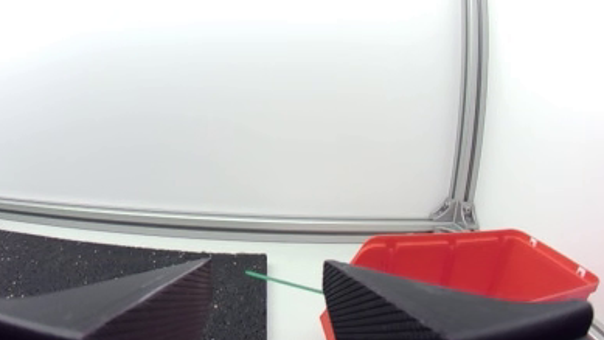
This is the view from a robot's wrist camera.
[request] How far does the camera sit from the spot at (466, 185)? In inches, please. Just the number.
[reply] 24.7
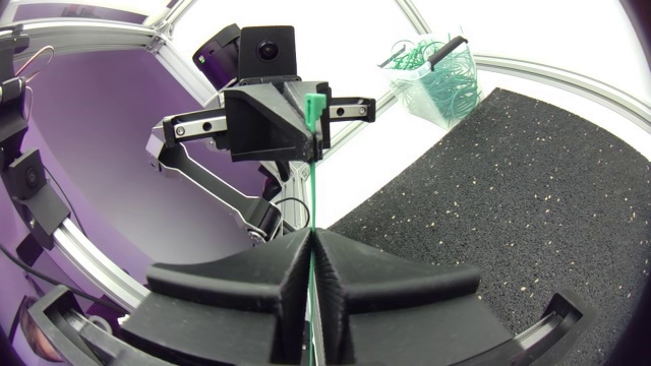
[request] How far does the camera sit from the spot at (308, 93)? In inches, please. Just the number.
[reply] 5.2
